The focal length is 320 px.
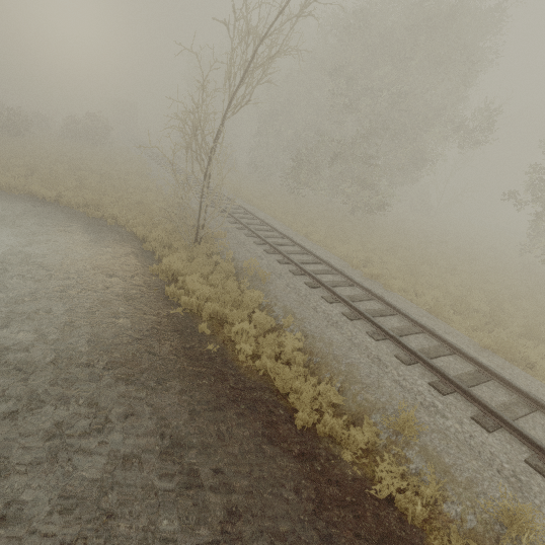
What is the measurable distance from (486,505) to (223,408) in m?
4.54

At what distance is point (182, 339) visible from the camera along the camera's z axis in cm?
792

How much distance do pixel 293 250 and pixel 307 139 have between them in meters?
16.9

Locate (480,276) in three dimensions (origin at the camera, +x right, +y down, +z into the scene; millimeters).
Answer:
(11381, 246, 18348)

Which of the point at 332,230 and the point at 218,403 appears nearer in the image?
the point at 218,403

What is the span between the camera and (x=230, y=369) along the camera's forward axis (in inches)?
288

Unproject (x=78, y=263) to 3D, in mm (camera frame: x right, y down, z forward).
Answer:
(-6421, -269, 10449)

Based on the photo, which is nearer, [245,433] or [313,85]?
[245,433]

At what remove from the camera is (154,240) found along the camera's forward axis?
524 inches

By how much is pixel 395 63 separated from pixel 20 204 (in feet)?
67.3

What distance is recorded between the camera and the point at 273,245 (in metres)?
13.5

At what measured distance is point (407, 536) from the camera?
15.6 feet

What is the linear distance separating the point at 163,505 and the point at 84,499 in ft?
3.55

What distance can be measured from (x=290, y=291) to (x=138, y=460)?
6.72 m

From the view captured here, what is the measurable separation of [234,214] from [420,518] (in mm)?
15533

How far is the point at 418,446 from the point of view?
5.81m

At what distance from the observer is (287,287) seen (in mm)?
10849

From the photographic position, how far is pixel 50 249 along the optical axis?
10979mm

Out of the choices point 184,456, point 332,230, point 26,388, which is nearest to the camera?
point 184,456

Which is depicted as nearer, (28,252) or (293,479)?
(293,479)

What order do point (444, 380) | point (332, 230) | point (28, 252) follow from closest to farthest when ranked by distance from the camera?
1. point (444, 380)
2. point (28, 252)
3. point (332, 230)

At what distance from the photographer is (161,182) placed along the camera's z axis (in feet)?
76.0
